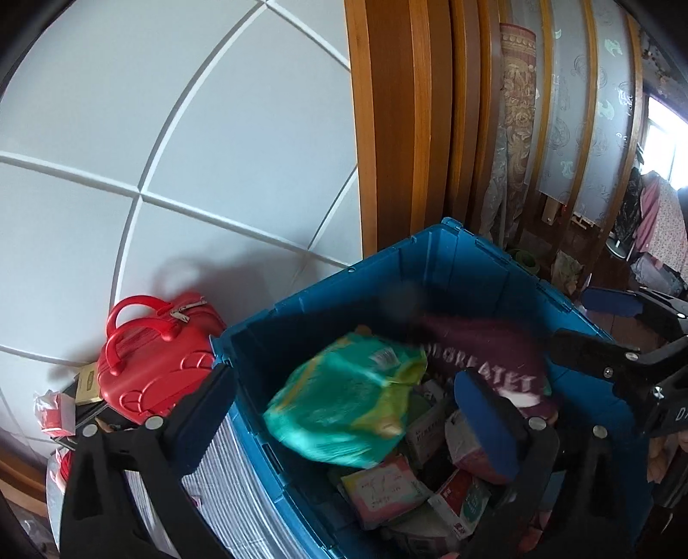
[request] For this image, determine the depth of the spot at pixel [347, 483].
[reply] 24.6 cm from the camera.
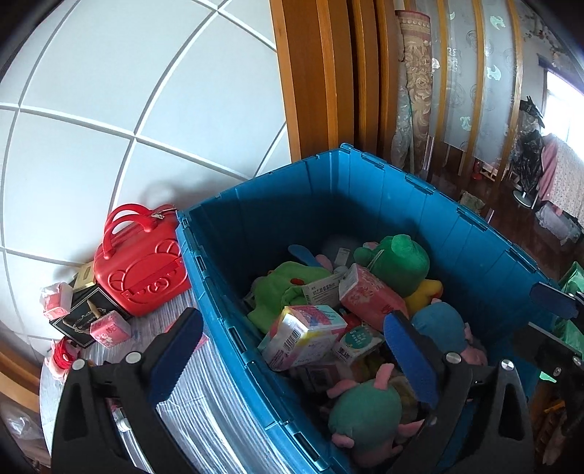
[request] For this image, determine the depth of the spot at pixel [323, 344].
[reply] 24.2 cm from the camera.
